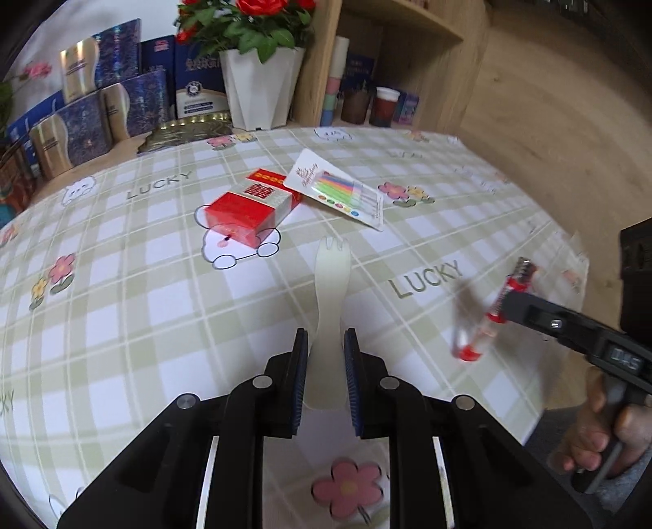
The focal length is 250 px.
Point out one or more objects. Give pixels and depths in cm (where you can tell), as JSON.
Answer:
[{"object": "green-checked tabletop", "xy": [122, 285], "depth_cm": 15.8}, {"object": "wooden shelf", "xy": [412, 53]}]

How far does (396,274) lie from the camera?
212 millimetres

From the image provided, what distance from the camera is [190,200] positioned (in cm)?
23.8

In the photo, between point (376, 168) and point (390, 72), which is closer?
point (376, 168)

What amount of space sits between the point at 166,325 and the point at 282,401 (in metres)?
0.12

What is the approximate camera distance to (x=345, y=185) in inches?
9.87

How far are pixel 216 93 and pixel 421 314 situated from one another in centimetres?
71.1

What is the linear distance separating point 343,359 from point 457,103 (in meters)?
0.82

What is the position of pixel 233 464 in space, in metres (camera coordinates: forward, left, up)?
(0.044, 0.022, -0.047)

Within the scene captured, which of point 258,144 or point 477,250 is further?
point 258,144

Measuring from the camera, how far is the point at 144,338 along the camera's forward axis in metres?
0.14

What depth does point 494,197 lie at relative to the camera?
0.39 meters

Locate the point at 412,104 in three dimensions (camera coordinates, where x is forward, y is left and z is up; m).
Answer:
(0.631, -0.280, 0.527)

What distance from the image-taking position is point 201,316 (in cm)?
15.8

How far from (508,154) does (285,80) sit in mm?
648

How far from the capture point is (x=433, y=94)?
1.892 feet

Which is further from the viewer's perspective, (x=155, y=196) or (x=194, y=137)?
(x=194, y=137)

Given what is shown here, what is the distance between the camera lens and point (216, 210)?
19.7 centimetres
